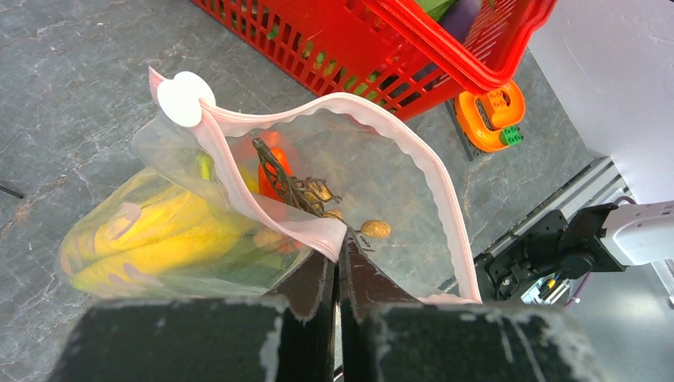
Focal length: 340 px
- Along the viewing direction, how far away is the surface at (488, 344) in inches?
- 1.2 inches
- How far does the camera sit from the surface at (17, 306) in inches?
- 13.1 inches
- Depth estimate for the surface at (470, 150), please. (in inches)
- 22.2 inches
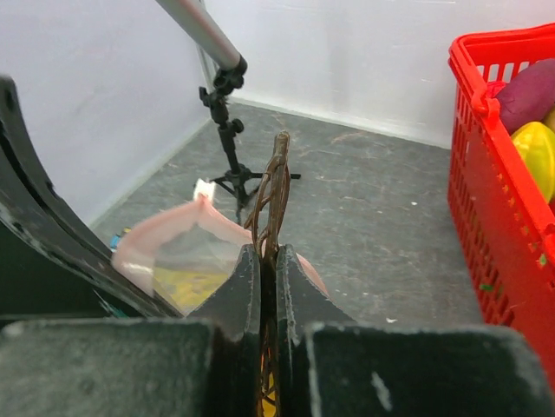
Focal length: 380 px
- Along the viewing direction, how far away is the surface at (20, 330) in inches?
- 1.3 inches
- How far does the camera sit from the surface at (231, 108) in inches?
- 33.1 inches
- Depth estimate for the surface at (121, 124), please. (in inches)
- 28.3 inches
